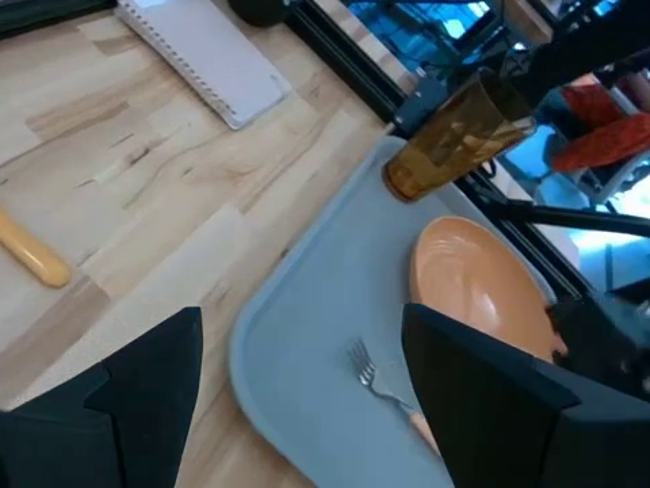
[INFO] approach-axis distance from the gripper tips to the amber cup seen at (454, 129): 40 centimetres
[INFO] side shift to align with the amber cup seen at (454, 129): 20 centimetres to the right
